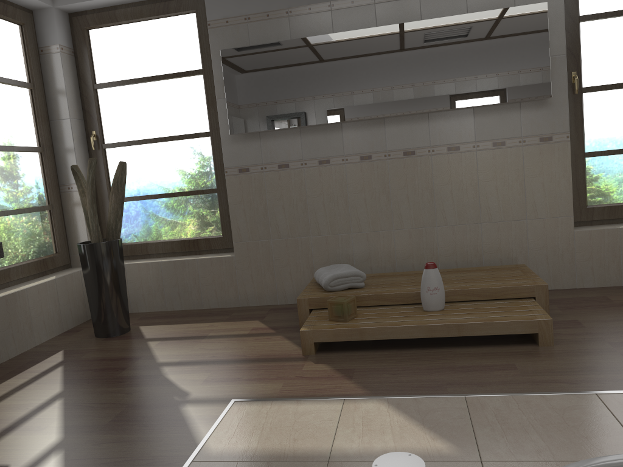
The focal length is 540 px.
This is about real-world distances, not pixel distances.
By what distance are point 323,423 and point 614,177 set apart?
2875mm

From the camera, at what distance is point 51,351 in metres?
3.47

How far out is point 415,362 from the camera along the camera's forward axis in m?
2.64

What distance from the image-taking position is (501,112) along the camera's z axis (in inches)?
144

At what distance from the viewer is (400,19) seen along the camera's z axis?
3.69m

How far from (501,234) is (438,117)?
92cm

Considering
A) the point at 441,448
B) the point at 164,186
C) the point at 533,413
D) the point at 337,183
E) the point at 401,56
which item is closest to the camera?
the point at 441,448

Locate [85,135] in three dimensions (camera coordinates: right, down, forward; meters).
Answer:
(-1.84, -0.80, 4.38)

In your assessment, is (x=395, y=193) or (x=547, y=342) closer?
(x=547, y=342)

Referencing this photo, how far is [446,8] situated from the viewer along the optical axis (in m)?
3.63

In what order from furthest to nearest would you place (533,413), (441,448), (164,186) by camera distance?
(164,186) → (533,413) → (441,448)

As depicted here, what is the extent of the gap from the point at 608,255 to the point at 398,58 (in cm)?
195

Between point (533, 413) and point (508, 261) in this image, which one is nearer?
point (533, 413)

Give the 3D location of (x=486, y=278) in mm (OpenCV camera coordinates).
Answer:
(1075, 278, 3315)

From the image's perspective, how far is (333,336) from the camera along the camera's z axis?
9.42ft

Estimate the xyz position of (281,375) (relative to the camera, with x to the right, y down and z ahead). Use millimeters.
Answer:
(-145, 698, 2652)

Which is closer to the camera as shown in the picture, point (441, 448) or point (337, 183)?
point (441, 448)

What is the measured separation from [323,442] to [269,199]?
2310mm

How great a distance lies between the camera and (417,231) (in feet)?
12.6

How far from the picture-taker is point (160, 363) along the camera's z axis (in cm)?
301

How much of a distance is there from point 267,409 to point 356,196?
197 centimetres

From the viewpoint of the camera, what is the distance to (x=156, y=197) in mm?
4342

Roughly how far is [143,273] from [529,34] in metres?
3.26
